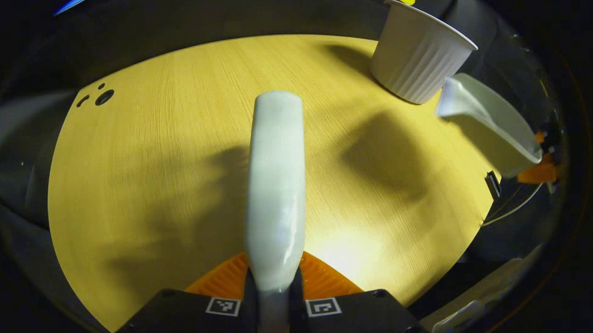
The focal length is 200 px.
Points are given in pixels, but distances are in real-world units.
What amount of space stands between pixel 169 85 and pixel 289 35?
0.311 meters

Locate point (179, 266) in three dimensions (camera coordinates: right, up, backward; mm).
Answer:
(-118, -122, -149)

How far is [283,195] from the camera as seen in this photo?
0.331 ft

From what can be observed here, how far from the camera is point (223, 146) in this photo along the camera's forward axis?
8.46 inches

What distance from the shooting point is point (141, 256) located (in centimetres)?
14.2

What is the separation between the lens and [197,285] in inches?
2.93

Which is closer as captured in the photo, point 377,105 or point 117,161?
point 117,161

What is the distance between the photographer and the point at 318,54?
334 millimetres

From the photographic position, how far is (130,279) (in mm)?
122

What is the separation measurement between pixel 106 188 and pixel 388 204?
1.217 ft

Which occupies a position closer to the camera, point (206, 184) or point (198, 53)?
point (206, 184)

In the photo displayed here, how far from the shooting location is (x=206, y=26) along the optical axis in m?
0.264

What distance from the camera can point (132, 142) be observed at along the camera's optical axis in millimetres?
193

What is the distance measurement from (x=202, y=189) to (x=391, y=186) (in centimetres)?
22.9

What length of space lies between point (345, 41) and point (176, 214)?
55.0cm

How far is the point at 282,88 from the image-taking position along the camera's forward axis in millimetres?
272

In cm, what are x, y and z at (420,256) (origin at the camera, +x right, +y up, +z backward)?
(17.5, -13.8, -19.6)

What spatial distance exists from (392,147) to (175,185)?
29.1cm

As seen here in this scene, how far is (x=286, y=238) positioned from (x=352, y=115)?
236 millimetres

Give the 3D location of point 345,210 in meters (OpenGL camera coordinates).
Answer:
(0.056, -0.056, -0.207)
